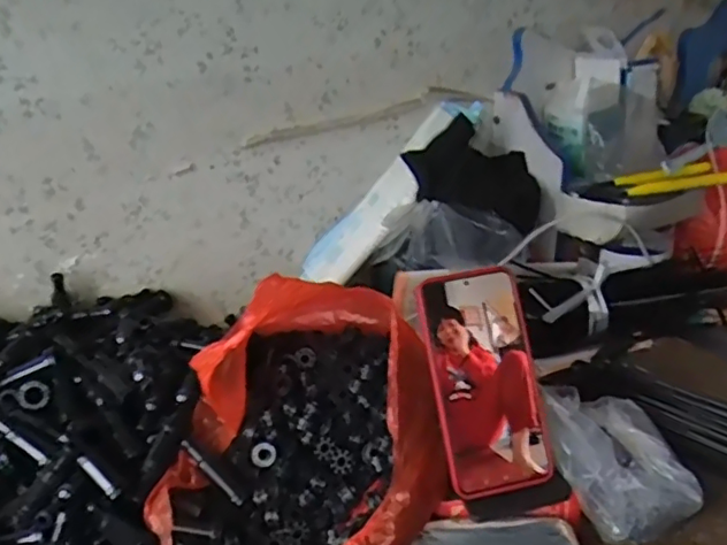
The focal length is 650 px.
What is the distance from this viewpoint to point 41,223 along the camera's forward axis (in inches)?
25.19

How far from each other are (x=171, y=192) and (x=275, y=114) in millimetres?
147

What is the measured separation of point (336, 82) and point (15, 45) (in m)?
0.334

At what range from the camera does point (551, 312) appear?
72.4 centimetres

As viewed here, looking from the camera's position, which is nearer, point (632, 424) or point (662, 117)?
point (632, 424)

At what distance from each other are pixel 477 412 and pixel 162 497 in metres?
0.239

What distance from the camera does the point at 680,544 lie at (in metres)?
0.494

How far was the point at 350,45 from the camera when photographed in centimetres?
75.9

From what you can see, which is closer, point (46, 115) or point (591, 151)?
point (46, 115)

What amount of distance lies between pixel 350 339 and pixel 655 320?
402mm

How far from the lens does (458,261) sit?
2.474ft

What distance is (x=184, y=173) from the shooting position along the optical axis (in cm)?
70.6

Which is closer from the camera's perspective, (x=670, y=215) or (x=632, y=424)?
(x=632, y=424)

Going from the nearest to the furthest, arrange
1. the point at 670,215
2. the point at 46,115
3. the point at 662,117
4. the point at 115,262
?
the point at 46,115, the point at 115,262, the point at 670,215, the point at 662,117

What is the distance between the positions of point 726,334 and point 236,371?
24.84 inches

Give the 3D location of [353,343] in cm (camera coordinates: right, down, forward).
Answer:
(-0.9, 6.3, 57.5)

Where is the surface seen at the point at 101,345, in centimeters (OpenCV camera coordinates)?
(-24.4, 6.8, 60.4)

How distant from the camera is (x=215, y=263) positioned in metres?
0.771

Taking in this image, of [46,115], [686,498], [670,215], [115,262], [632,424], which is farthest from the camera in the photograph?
[670,215]

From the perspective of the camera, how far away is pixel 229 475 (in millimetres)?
507

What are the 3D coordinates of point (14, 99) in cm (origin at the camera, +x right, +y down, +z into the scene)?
(-31.7, -15.7, 58.9)

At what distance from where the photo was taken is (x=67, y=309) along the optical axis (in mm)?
647

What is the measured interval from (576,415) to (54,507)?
392mm
